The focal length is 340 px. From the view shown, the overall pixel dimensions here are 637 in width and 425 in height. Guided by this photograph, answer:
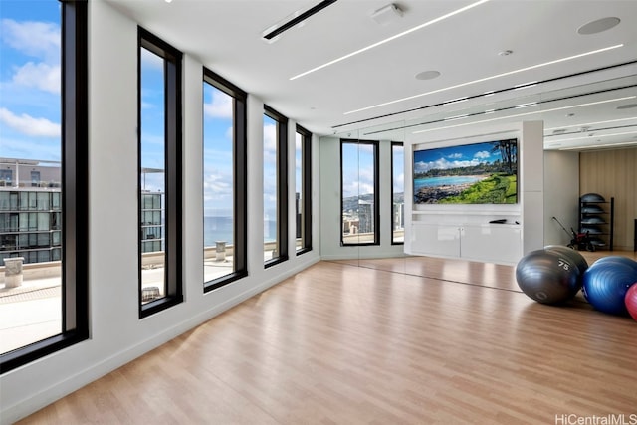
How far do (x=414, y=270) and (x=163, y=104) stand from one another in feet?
18.1

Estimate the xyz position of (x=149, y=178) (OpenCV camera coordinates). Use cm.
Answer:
(-184, -37, 377)

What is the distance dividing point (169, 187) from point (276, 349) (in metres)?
2.17

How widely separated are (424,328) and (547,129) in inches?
181

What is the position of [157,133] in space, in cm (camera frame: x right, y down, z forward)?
(-181, -89, 388)

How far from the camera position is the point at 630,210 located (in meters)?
6.19

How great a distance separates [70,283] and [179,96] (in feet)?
7.51

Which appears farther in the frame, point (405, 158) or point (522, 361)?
point (405, 158)

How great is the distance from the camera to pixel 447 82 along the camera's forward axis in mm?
4922

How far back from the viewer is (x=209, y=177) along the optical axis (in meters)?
4.77

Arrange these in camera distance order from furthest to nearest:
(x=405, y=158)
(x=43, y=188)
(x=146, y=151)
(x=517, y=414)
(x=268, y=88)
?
1. (x=405, y=158)
2. (x=268, y=88)
3. (x=146, y=151)
4. (x=43, y=188)
5. (x=517, y=414)

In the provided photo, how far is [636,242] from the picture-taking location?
6.05 metres

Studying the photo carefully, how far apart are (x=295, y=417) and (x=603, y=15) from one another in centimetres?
442

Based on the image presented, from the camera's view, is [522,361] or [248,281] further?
[248,281]

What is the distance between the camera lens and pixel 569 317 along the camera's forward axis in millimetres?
4406

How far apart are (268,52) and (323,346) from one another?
10.9ft

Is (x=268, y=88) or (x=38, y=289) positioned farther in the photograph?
(x=268, y=88)

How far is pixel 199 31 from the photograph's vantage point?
352cm

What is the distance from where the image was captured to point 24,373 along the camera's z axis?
2.43m

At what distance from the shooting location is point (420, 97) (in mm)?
5633

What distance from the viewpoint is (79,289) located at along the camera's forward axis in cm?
288

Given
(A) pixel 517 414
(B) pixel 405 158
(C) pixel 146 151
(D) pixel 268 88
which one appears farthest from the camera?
(B) pixel 405 158

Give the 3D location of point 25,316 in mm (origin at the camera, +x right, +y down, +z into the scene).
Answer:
(-2335, 825, 2746)
